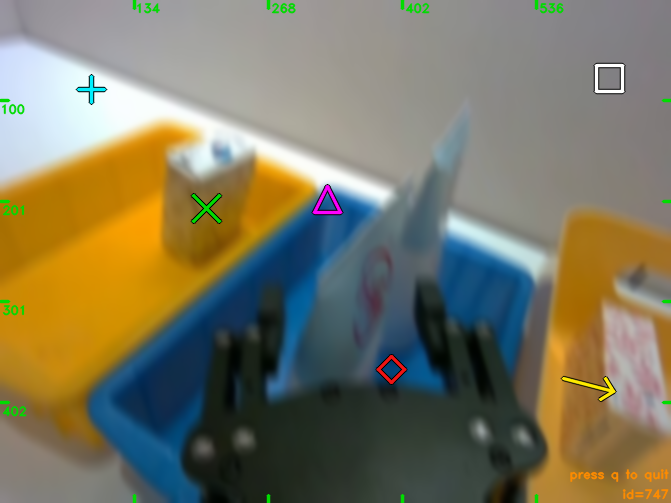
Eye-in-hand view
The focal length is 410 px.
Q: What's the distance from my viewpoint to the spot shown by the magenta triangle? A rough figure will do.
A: 35 centimetres
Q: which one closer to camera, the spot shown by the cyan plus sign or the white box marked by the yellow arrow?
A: The white box marked by the yellow arrow
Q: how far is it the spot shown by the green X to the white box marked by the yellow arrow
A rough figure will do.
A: 29 centimetres
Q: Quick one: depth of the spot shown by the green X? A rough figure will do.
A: 31 centimetres
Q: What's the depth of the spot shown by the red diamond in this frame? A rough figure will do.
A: 30 centimetres
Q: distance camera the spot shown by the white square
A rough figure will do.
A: 34 centimetres
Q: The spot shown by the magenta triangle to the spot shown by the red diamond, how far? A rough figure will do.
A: 14 centimetres
